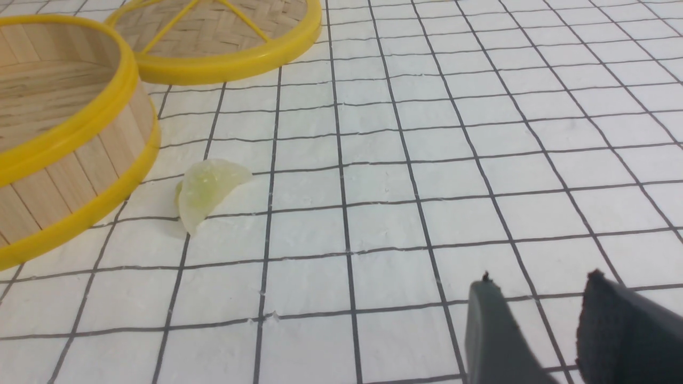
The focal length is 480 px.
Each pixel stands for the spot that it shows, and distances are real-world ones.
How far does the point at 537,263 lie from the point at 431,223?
6.3 cm

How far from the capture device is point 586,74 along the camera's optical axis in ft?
1.352

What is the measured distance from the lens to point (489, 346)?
0.086 m

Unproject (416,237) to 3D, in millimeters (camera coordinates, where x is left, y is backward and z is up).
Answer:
(-38, -284, -21)

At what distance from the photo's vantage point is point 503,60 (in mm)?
436

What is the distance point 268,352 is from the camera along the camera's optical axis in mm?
234

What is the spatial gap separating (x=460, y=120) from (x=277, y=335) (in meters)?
0.218

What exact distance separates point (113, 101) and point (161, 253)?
0.101 metres

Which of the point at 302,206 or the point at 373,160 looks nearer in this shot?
the point at 302,206

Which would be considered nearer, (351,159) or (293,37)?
(351,159)

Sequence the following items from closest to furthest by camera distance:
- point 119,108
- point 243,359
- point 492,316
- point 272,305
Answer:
point 492,316, point 243,359, point 272,305, point 119,108

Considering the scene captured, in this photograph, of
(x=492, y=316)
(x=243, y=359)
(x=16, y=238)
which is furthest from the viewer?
(x=16, y=238)

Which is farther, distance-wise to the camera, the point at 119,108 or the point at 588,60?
the point at 588,60

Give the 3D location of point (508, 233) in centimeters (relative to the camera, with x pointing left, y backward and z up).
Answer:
(-9.2, -28.4, -1.9)

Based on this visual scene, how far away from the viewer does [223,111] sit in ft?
1.287

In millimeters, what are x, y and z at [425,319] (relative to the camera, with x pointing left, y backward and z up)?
(-37, -244, -60)

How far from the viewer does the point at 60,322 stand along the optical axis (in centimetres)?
25.2

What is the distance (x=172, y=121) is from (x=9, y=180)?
14.3cm

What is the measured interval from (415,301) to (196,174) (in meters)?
0.154

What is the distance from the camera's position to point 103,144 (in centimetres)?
29.6

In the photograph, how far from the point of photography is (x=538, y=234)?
282 millimetres

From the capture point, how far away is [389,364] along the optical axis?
22.7 centimetres

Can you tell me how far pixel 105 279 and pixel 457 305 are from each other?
193mm
